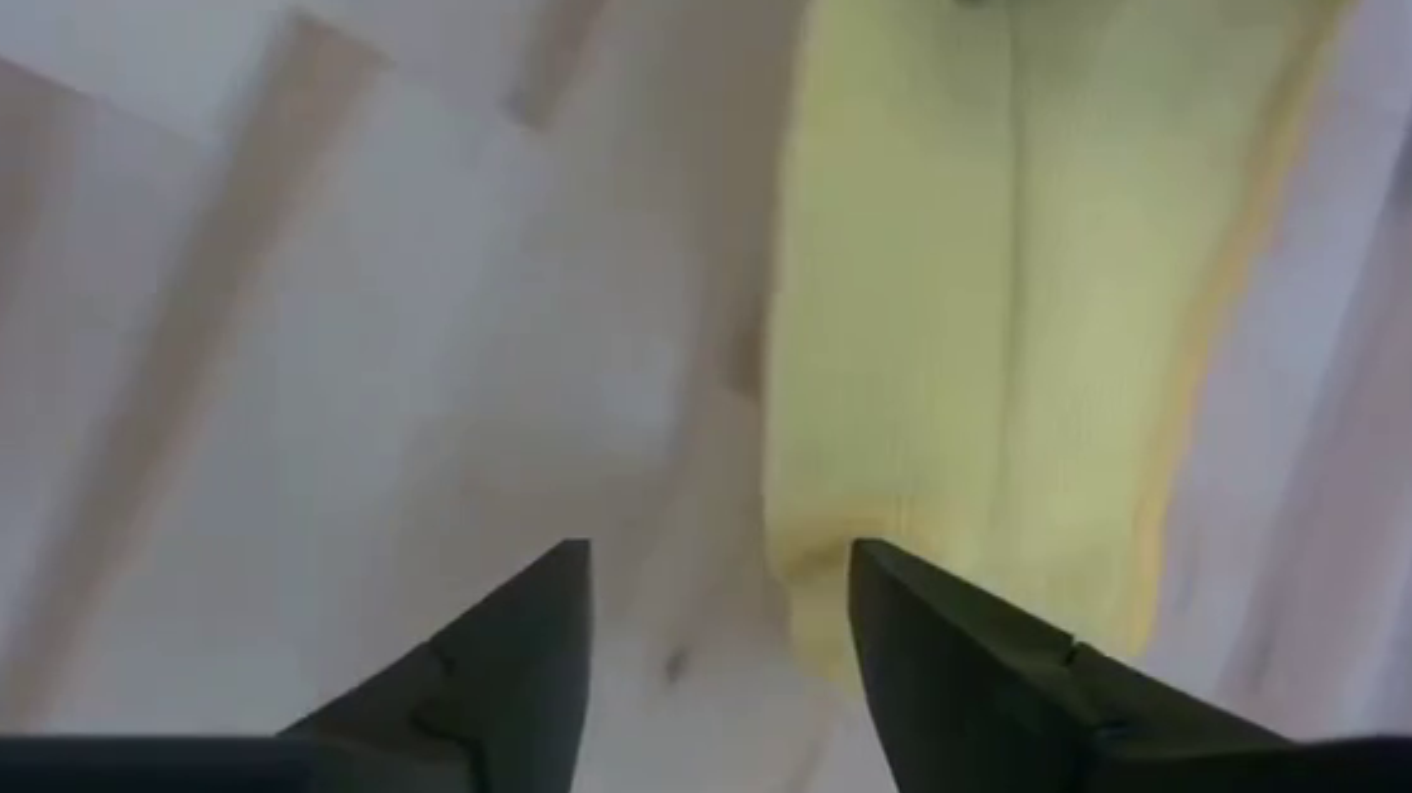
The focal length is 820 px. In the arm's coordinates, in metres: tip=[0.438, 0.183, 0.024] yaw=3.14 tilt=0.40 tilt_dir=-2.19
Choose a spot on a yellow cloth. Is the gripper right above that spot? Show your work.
Yellow cloth: at (1049, 125)
Spot straight below the gripper: (651, 527)
Error right in the image ≈ 0.076 m
Error up in the image ≈ 0.073 m
Image right, in the arm's axes = (cos(yaw), sin(yaw)) = (cos(3.14), sin(3.14)) = (-1.000, 0.002)
Image up, in the arm's axes = (-sin(yaw), cos(yaw)) = (-0.002, -1.000)
Move = error right × image right + error up × image up = 0.076 × (-1.000, 0.002) + 0.073 × (-0.002, -1.000) = (-0.076, -0.073) m
Target = tip + move = (0.438, 0.183) + (-0.076, -0.073) = (0.362, 0.110) m
Distance to move = √((-0.076)² + (-0.073)²) = 0.105 m
Lined up (within 0.02 m)? 0.105 ≥ 0.02, so no
